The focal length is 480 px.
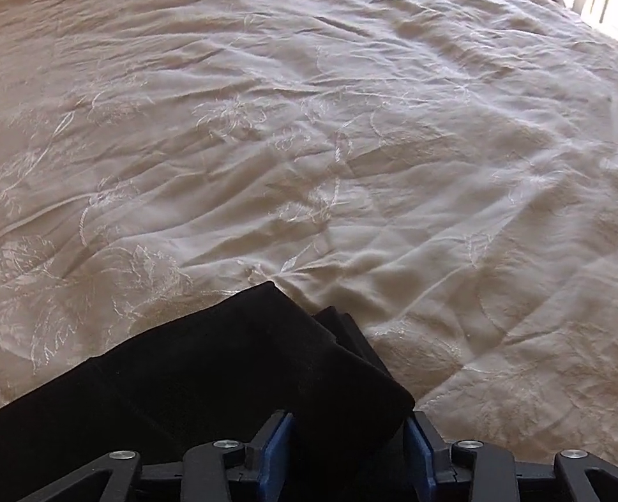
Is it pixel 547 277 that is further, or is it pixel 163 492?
pixel 547 277

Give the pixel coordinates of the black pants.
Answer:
(202, 391)

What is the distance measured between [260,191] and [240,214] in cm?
2.6

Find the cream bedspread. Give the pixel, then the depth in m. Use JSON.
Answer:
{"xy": [355, 142], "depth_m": 0.384}

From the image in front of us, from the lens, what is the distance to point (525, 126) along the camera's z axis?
1.290 ft

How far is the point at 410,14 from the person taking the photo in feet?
2.001

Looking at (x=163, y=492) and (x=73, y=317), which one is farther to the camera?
(x=73, y=317)

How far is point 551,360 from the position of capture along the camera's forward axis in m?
0.241

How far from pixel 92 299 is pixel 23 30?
0.786 m

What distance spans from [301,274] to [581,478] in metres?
0.230

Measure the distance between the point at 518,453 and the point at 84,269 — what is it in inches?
11.73

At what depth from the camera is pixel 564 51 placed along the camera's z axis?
555mm

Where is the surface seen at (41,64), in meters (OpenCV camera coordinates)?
(-0.404, -0.292, 0.596)

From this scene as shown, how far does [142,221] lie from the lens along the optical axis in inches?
13.24

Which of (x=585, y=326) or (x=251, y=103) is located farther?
(x=251, y=103)

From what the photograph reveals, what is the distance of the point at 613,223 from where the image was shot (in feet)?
1.023

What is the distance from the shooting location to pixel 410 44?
542mm

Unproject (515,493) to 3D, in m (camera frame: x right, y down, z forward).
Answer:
(0.038, 0.044, 0.074)

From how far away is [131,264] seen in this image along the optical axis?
0.308 m
